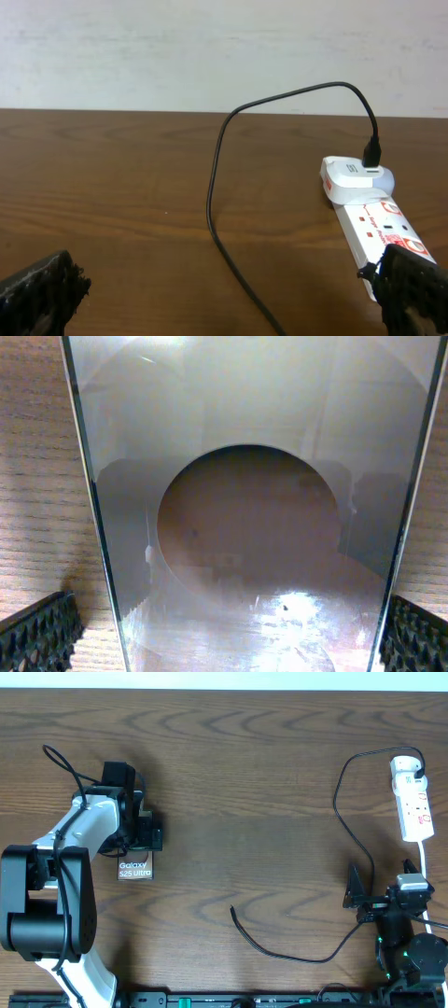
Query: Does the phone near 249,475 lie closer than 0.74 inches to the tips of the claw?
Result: no
